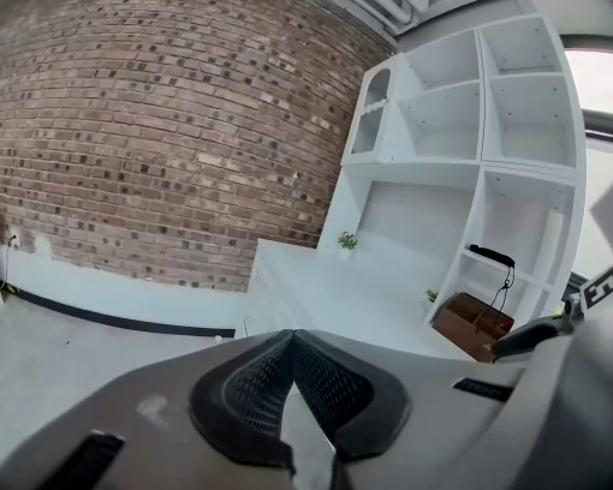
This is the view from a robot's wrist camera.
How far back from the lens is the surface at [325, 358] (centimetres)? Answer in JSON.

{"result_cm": 7.9}

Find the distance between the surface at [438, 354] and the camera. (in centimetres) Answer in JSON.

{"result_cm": 34.2}

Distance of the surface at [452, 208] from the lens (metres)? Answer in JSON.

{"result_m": 0.692}

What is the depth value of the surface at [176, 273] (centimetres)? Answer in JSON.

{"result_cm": 86.8}

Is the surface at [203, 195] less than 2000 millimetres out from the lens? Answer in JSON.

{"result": true}

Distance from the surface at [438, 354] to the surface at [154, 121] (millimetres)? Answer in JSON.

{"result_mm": 1348}

